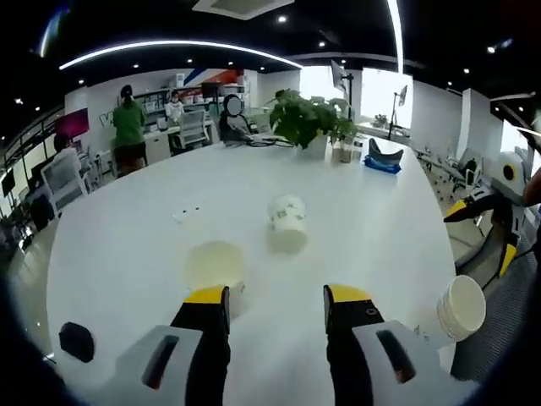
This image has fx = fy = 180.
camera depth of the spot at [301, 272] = 25.6 cm.
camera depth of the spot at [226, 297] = 9.3 cm.
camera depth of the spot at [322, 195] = 46.4 cm.
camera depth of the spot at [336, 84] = 163.8 cm.
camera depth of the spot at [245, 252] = 29.2 cm.
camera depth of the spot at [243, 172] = 61.1 cm.
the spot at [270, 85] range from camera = 580.2 cm.
